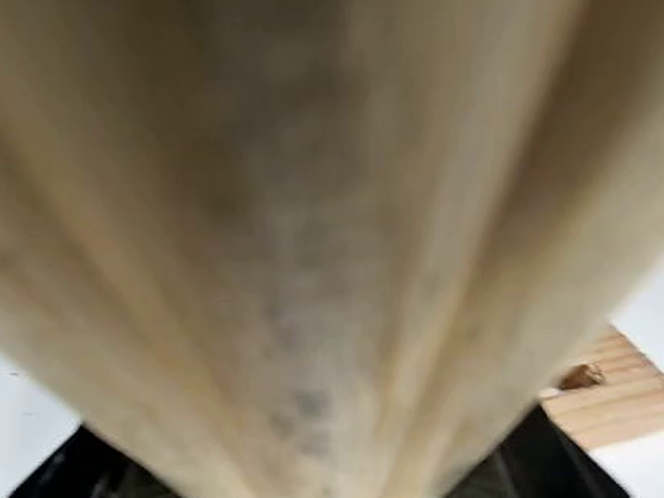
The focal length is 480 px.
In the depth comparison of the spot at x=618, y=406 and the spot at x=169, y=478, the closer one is the spot at x=169, y=478.
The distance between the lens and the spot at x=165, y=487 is 6.7 cm.
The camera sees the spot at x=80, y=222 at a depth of 5.0 cm.
